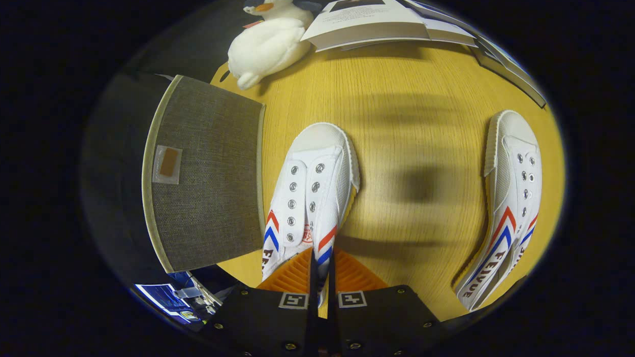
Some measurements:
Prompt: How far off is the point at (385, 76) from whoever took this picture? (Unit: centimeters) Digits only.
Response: 16.6

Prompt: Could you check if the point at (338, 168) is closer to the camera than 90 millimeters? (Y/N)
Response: N

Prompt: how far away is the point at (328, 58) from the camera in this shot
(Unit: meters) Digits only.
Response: 0.209

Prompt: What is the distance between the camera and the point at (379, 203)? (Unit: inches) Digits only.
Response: 6.6

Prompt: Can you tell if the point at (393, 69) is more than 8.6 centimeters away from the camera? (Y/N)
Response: Y

